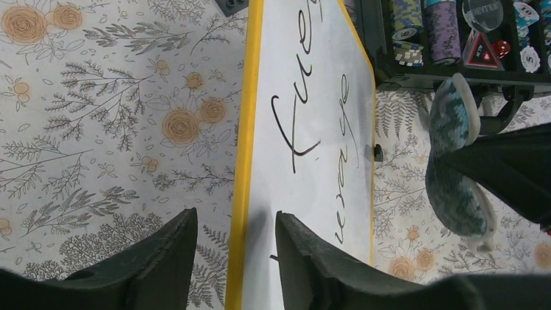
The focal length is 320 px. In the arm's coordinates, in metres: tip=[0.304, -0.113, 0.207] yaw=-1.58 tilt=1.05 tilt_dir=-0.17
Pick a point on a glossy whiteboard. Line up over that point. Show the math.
Glossy whiteboard: at (315, 105)
Spot straight below the gripper: (235, 220)
Offset right in the picture ≈ 0.067 m
Offset up in the picture ≈ 0.081 m
Picture right, in the arm's axes = (cos(yaw), sin(yaw)) = (cos(-1.58), sin(-1.58)) = (-0.009, -1.000)
Picture up, in the arm's axes = (-sin(yaw), cos(yaw)) = (1.000, -0.009)
Move = offset right × picture right + offset up × picture up = 0.067 × (-0.009, -1.000) + 0.081 × (1.000, -0.009) = (0.080, -0.068) m
Target = tip + move = (0.304, -0.113) + (0.080, -0.068) = (0.384, -0.181) m
Length of the move = √(0.080² + (-0.068)²) = 0.105 m
Lined up to begin with (within 0.02 m)? 0.105 ≥ 0.02, so no
